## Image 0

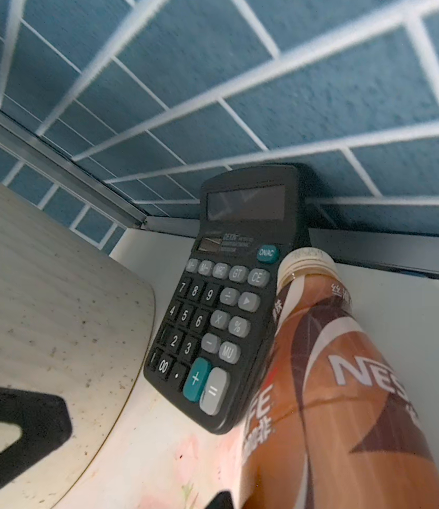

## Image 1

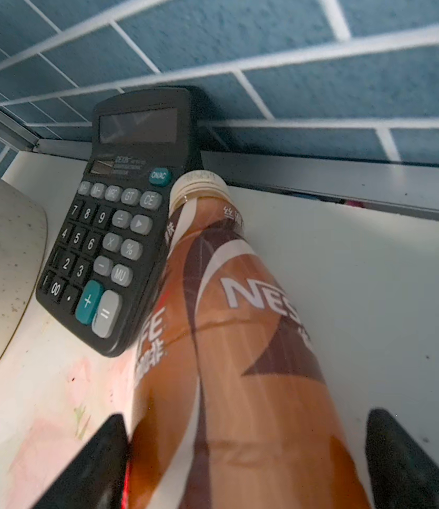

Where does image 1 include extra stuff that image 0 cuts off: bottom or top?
bottom
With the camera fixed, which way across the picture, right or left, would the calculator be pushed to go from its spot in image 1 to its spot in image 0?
right
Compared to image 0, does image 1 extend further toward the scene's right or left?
right
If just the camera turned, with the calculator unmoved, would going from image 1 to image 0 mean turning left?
yes
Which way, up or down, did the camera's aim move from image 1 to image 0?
up
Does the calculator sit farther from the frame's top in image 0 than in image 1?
yes
